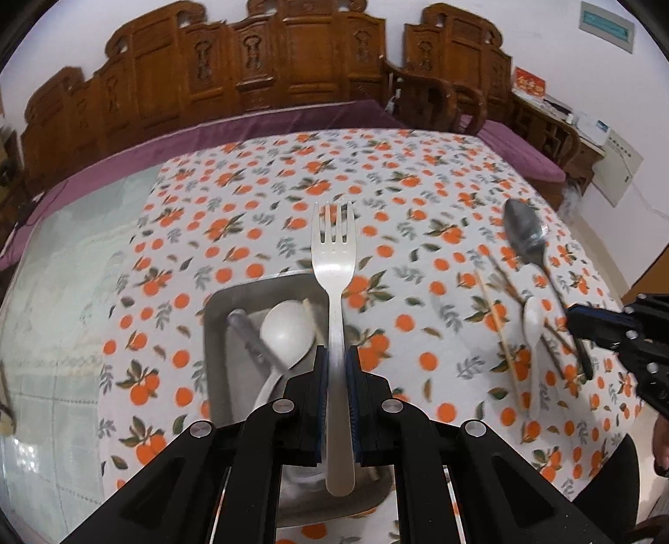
Measured from the camera, pixel (x=260, y=205) is 15.4 in away.
From the lens, the grey tray at pixel (x=216, y=339) is about 9.0 in away.
In this image, the white plastic spoon at pixel (x=285, y=334) is behind pixel (x=331, y=439) by roughly 5.2 in.
Ranking pixel (x=276, y=356) and pixel (x=367, y=119) by depth, the farther comes out as pixel (x=367, y=119).
The range from the camera to the metal handle at pixel (x=250, y=339) is 9.7 in.
Straight-line distance, pixel (x=542, y=139) to the fork at pixel (x=333, y=270): 59.8 in.
The distance between the camera and the fork at pixel (x=333, y=270) comes out to 5.8 in.
The distance from the camera to pixel (x=542, y=139) is 37.4 in.
